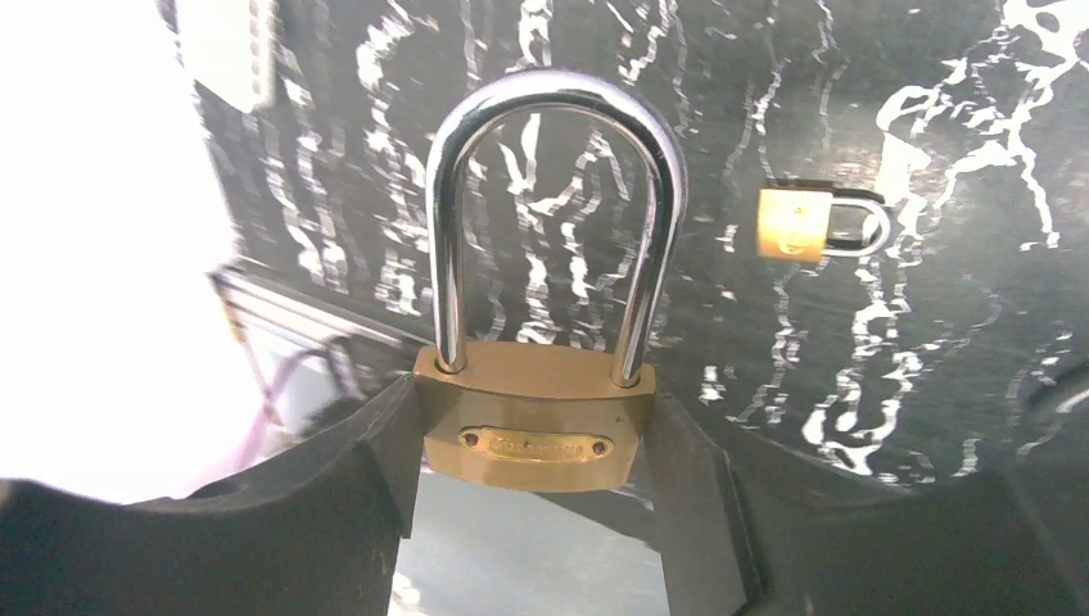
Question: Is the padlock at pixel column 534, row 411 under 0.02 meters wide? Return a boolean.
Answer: false

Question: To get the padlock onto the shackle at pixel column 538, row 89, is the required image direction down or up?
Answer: up

